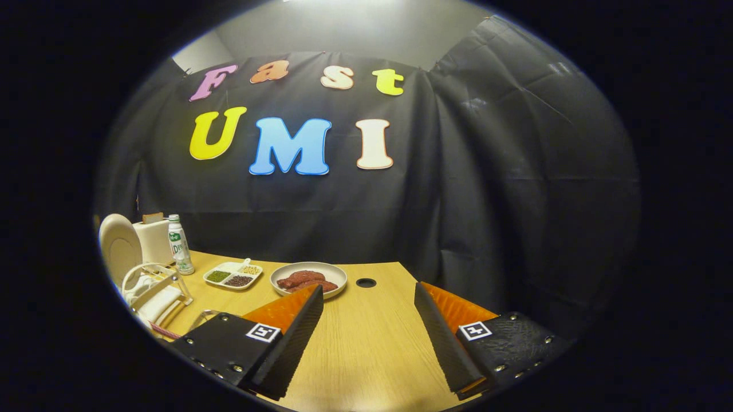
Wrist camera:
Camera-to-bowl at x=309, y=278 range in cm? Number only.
42.9
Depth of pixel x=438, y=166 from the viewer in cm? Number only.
83.0
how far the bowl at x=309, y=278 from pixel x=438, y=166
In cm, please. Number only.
76.8
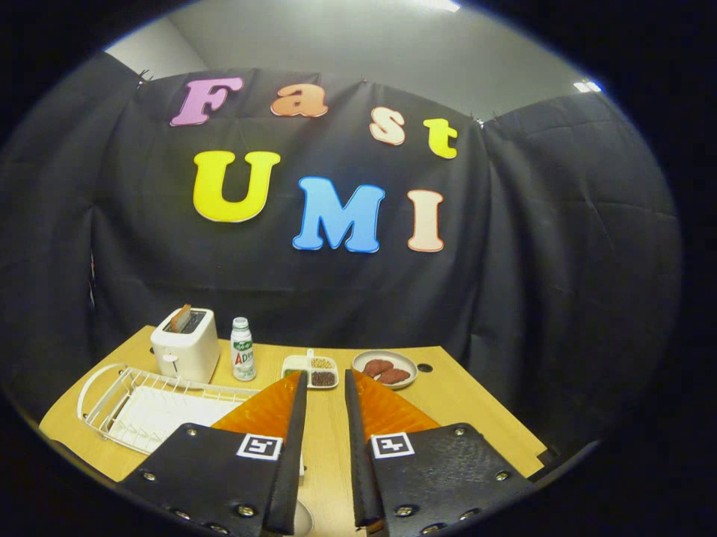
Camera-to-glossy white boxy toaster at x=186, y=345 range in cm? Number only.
37.0
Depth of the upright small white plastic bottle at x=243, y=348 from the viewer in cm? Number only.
46.5
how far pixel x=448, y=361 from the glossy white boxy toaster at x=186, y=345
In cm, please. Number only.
80.5
